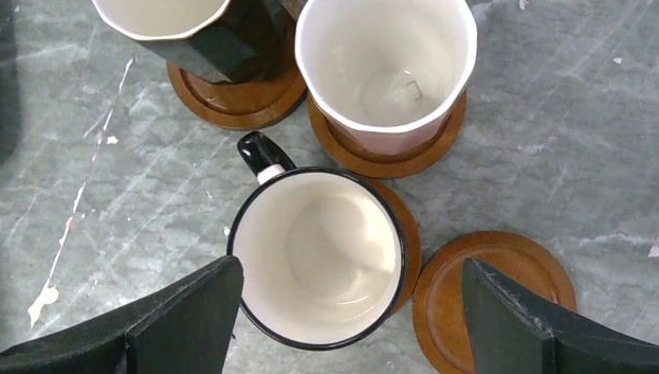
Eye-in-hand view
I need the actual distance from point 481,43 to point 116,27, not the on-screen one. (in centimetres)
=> around 22.8 centimetres
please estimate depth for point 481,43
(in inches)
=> around 12.6 inches
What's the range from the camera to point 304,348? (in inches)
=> around 8.7 inches
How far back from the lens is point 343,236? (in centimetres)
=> around 31.2 centimetres
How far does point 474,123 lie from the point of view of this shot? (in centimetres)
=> around 31.7 centimetres
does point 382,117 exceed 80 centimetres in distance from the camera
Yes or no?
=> no
